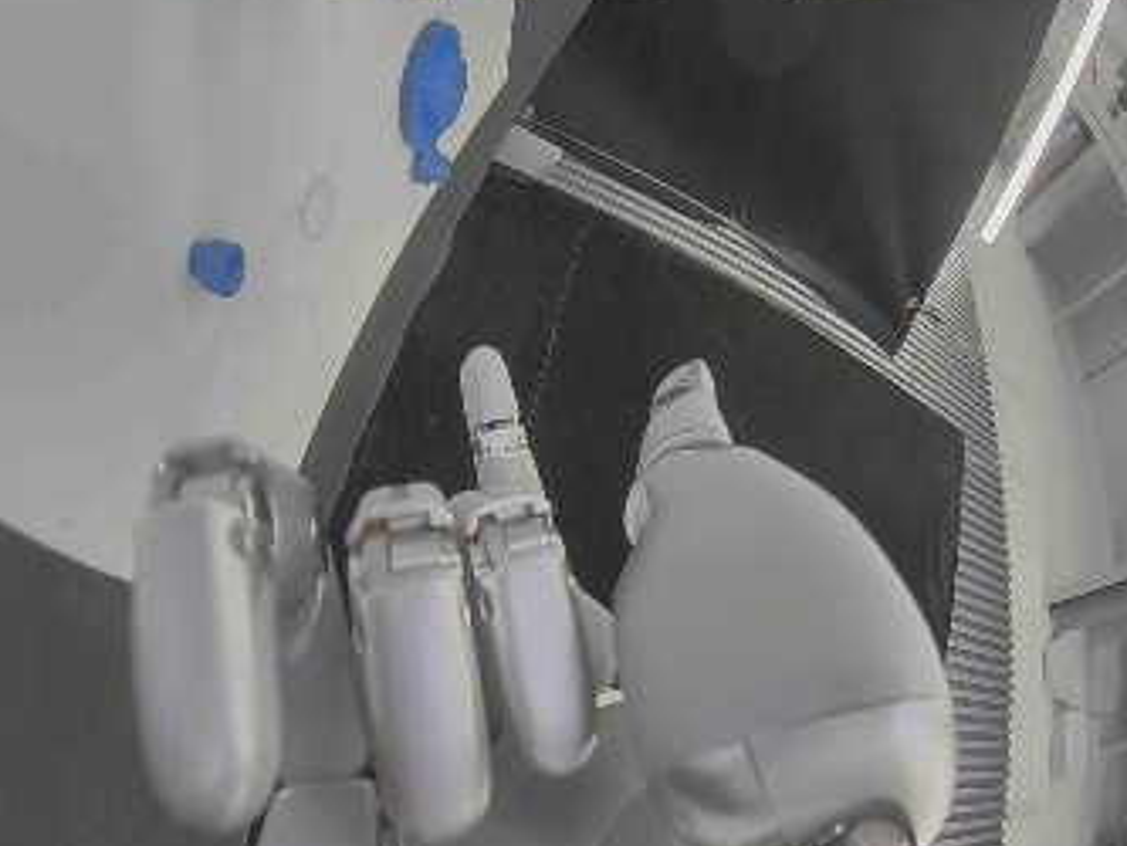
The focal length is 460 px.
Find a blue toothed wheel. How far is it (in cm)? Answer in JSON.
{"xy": [434, 72], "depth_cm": 20.8}
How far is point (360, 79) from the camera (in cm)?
16.5
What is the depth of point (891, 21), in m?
0.801
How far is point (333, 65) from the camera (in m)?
0.141
